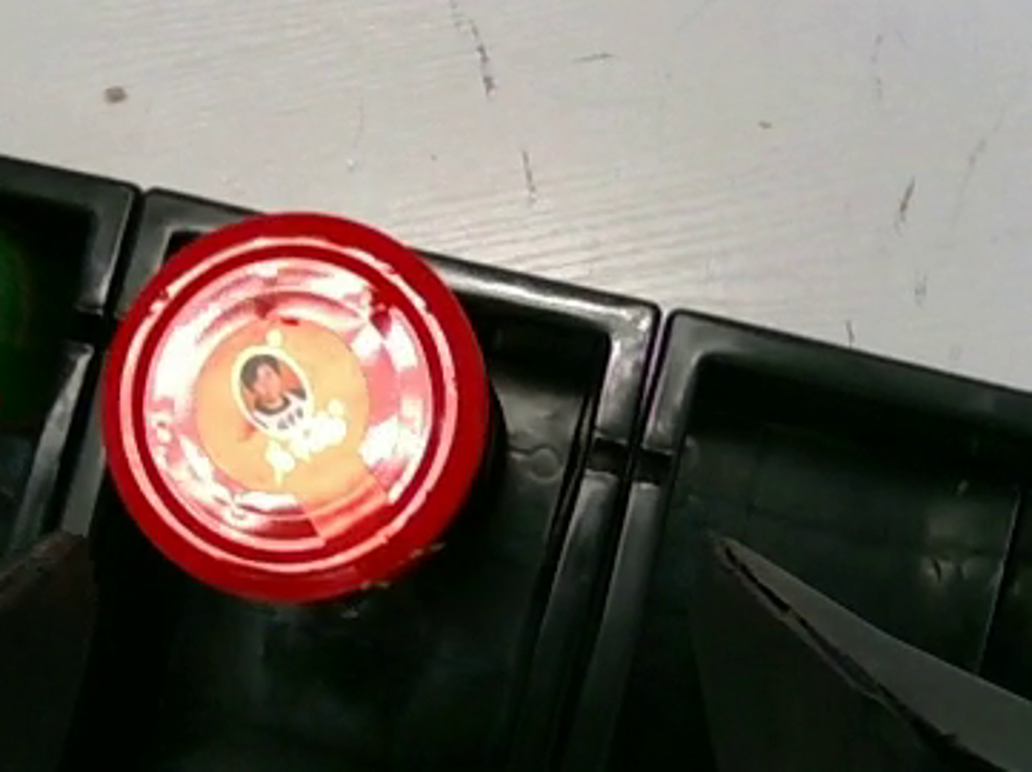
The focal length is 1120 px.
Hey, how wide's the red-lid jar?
About 6.5cm

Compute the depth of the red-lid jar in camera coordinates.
About 18.7cm

